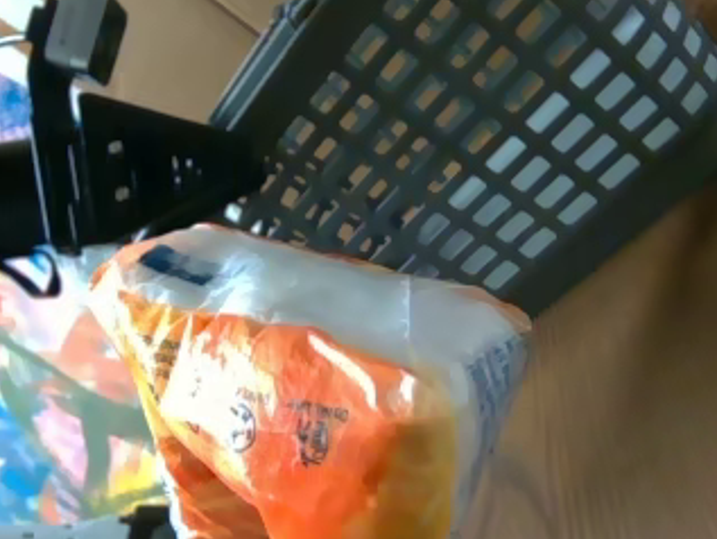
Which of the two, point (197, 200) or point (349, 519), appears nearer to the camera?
point (349, 519)

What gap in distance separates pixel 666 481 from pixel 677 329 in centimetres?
10.0

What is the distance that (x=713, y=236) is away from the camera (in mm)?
463

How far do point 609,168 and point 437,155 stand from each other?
0.114 m

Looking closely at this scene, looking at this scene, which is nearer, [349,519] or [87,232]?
[349,519]

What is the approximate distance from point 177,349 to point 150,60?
0.847m

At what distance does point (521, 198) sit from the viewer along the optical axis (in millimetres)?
498

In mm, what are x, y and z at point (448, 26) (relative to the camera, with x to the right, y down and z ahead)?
(51, -138, 428)

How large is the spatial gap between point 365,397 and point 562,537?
0.393 meters

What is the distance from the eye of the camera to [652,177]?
0.492m

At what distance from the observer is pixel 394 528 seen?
0.223 feet

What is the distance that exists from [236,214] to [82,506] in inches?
42.42

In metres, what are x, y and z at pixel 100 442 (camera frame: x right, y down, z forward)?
(-0.458, 0.307, 1.271)

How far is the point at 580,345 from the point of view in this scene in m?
0.509

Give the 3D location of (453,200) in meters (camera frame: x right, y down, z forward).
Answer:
(0.063, -0.046, 0.498)

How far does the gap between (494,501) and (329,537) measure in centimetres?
44.6

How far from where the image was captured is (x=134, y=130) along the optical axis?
13.27 inches

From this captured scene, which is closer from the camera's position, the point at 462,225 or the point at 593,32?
the point at 593,32

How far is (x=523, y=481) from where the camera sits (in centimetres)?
47.4

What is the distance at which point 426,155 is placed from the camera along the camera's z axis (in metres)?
0.478

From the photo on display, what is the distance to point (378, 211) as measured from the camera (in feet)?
1.646

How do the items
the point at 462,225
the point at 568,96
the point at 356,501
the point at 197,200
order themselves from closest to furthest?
the point at 356,501, the point at 197,200, the point at 568,96, the point at 462,225

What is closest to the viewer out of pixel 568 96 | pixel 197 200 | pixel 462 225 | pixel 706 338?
pixel 197 200
